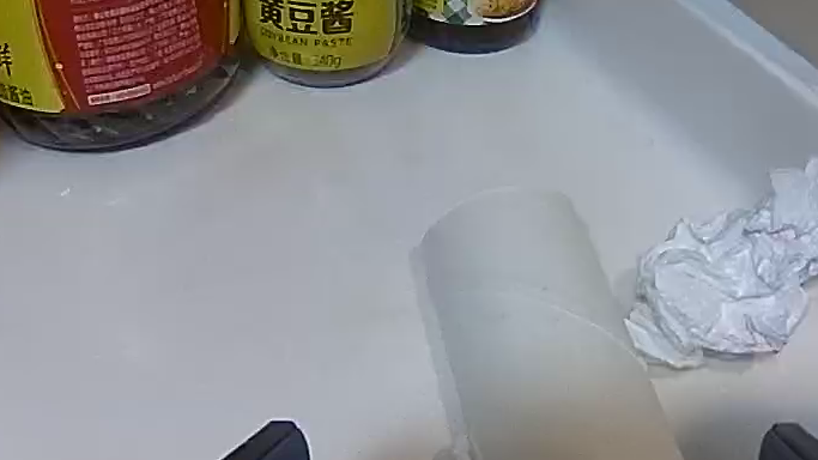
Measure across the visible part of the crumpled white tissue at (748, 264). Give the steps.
Actual span ≈ 4.2 cm
Endpoints: (705, 221), (803, 319)
Apparent span = √((803 - 705)² + (319 - 221)²) = 139 px
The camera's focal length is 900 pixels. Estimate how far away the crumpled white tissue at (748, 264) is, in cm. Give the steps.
Distance from the camera = focal length · actual span / apparent span = 900 · 4.2 / 139 = 27.2 cm
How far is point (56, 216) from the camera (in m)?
0.277
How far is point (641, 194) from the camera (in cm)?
32.2
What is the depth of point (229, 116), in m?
0.327
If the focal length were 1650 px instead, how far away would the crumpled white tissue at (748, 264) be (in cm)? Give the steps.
Distance from the camera = focal length · actual span / apparent span = 1650 · 4.2 / 139 = 49.9 cm
